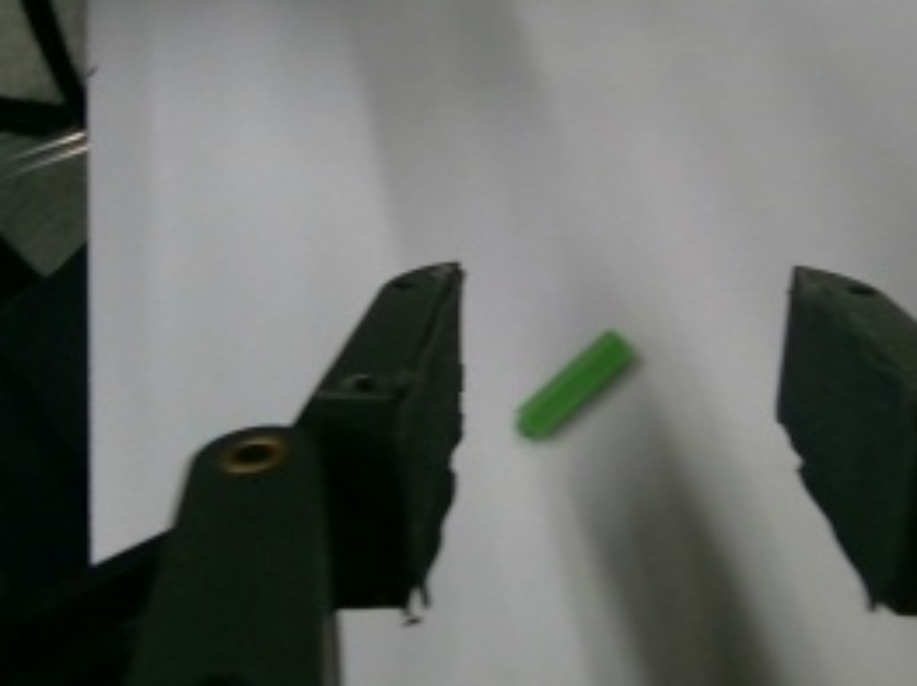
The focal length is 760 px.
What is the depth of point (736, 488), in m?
0.130
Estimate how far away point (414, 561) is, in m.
0.071
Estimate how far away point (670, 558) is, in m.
0.127
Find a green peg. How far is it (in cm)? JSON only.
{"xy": [572, 383], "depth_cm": 13.7}
